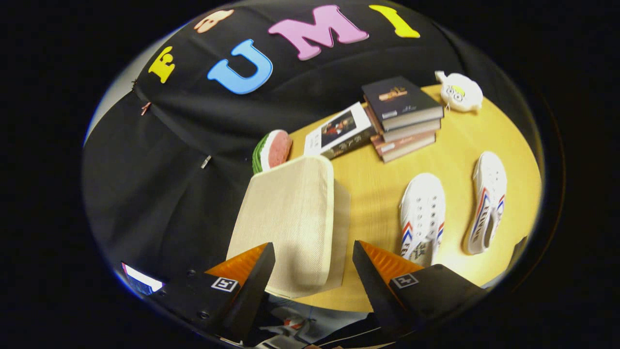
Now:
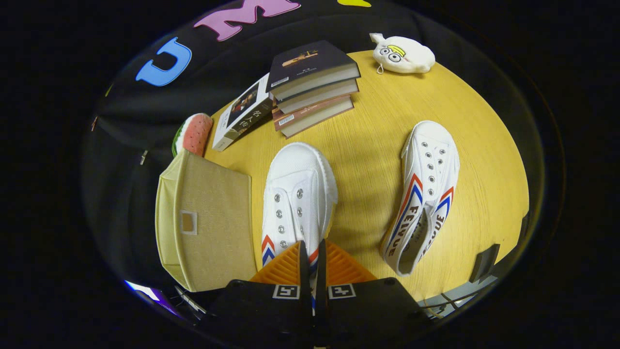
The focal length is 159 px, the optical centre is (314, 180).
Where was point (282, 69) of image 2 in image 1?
[381, 102]
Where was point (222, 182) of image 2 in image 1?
[335, 191]
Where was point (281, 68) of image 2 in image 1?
[379, 100]
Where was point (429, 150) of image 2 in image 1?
[490, 172]
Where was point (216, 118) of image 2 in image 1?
[298, 137]
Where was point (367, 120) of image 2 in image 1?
[447, 151]
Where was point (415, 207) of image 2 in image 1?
[487, 207]
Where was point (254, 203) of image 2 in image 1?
[353, 216]
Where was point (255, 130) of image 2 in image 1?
[350, 153]
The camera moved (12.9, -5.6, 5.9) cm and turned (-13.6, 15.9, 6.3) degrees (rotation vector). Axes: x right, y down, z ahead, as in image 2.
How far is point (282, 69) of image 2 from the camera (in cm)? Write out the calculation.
In image 1: (381, 102)
Lens distortion: too large to triangulate
Estimated depth ≈ 26.0 cm
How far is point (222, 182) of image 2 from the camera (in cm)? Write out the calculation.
In image 1: (335, 191)
Lens distortion: too large to triangulate
Estimated depth ≈ 27.0 cm
